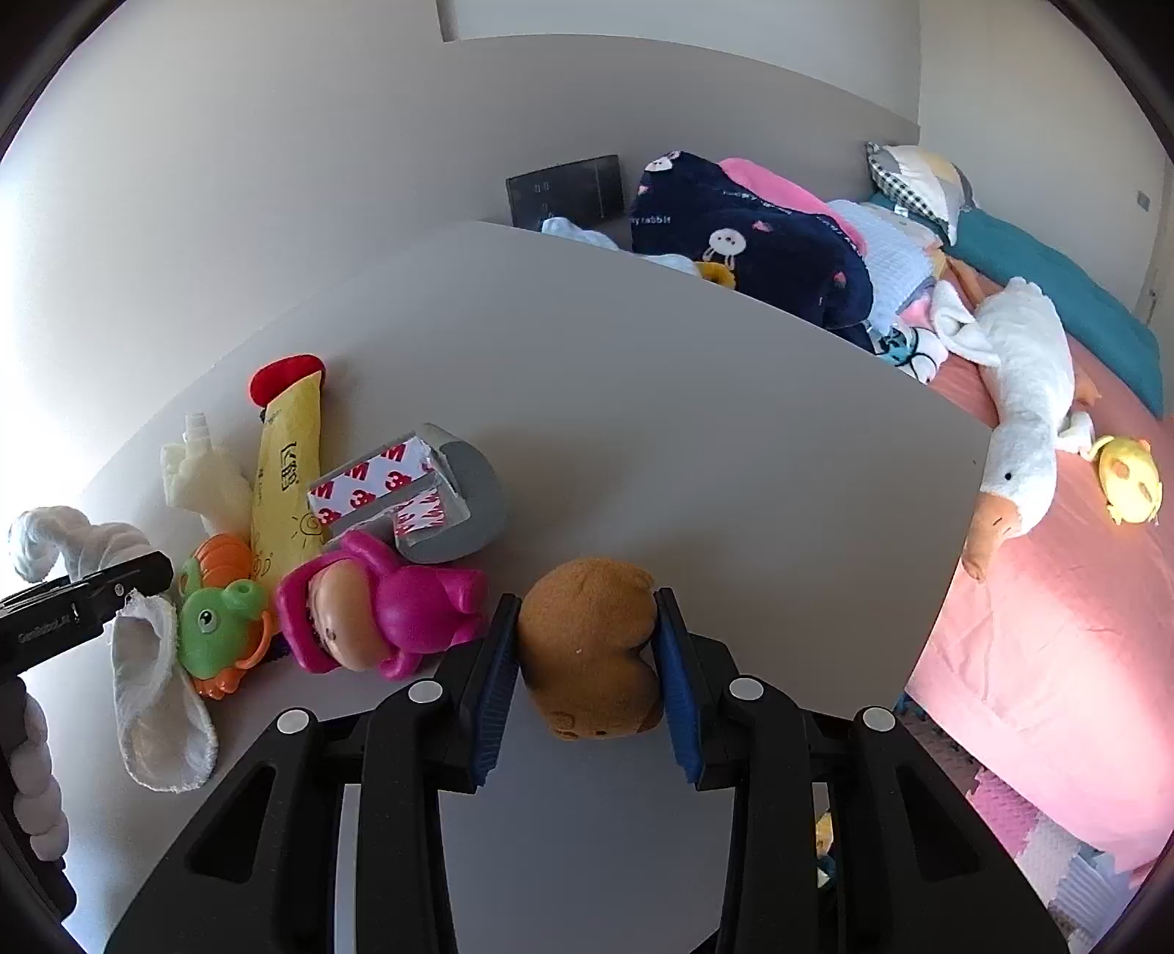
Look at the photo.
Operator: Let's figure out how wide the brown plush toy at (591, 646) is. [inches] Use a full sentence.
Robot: For the brown plush toy at (591, 646), the width is 1.2 inches.
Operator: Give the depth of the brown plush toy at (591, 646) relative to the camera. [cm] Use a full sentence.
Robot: Along the camera's viewing axis, the brown plush toy at (591, 646) is 9.6 centimetres out.
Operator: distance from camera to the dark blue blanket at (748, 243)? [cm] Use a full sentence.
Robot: The dark blue blanket at (748, 243) sits 37.6 centimetres from the camera.
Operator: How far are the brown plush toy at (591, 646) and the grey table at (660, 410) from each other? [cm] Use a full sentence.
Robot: The 3D distance between the brown plush toy at (591, 646) and the grey table at (660, 410) comes to 11.9 centimetres.
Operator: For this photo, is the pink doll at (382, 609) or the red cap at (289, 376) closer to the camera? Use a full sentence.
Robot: Looking at the pink doll at (382, 609) and the red cap at (289, 376), what sits nearer the lens is the pink doll.
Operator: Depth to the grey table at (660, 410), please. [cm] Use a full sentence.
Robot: Along the camera's viewing axis, the grey table at (660, 410) is 18.8 centimetres out.
